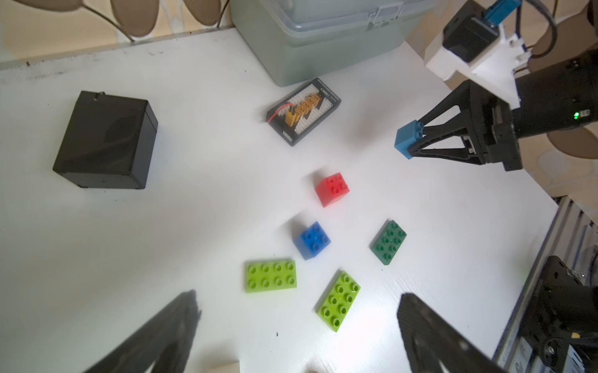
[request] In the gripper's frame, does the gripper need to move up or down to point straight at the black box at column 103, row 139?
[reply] Go up.
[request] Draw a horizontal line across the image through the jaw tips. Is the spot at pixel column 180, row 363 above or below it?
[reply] In the image, the spot at pixel column 180, row 363 is below the jaw tips.
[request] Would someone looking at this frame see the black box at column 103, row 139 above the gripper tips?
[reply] Yes.
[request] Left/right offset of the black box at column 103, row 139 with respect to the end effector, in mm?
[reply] It comes to 217 millimeters to the left.
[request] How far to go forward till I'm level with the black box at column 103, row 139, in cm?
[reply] 16.7 centimeters along the approach axis.
